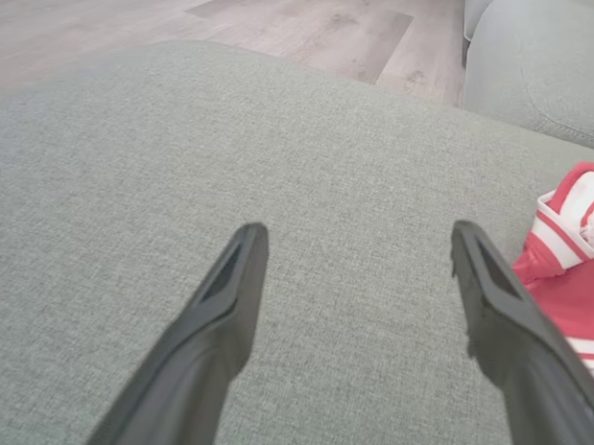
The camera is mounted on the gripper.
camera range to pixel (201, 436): 7.2 cm
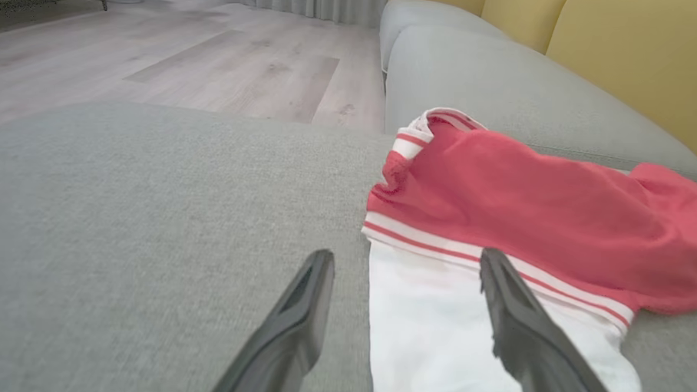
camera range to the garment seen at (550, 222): 20.0 cm
